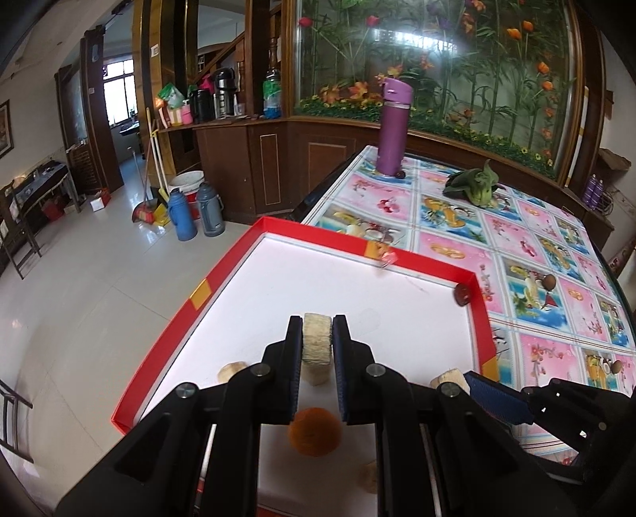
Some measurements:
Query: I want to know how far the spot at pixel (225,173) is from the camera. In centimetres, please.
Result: Somewhere near 144.8 centimetres.
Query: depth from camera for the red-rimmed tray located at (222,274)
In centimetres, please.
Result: Looks like 22.1 centimetres.
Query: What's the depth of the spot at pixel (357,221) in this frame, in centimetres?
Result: I'd estimate 35.1 centimetres.
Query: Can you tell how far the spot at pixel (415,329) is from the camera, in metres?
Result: 0.211 metres.
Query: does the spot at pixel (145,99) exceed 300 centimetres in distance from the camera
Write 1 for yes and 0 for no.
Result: 0
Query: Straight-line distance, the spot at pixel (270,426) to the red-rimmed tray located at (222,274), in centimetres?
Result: Around 14.3 centimetres.
